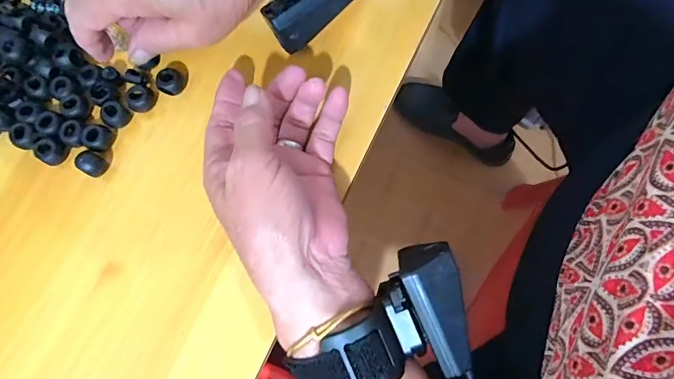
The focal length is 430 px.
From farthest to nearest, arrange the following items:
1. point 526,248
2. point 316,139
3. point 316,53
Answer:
point 526,248 → point 316,53 → point 316,139

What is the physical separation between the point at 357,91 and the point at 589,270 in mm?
178

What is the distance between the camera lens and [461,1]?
0.802m

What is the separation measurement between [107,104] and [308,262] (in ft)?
0.570

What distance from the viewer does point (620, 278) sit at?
179mm

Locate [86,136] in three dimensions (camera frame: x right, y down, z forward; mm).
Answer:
(-156, -33, 273)

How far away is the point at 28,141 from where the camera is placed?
0.907 ft

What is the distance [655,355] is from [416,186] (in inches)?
23.09

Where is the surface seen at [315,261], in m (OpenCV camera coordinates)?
(-0.011, 0.035, 0.210)

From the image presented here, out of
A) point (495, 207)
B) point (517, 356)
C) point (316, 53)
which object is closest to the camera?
point (316, 53)

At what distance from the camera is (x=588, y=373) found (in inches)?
6.92

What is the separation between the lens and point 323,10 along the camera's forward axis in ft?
0.899

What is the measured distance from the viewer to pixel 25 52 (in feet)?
0.924

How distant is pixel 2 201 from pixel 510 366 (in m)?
0.380

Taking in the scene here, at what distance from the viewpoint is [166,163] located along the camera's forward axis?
0.940 ft

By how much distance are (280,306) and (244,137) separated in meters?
0.083

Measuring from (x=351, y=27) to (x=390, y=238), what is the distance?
0.501 m

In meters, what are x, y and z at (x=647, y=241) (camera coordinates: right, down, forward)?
(0.127, 0.021, 0.175)

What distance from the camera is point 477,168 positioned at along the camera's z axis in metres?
0.754

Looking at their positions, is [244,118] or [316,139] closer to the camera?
[244,118]

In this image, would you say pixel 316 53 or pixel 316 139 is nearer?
pixel 316 139

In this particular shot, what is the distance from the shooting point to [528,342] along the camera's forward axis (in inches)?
13.93

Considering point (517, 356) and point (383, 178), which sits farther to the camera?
point (383, 178)
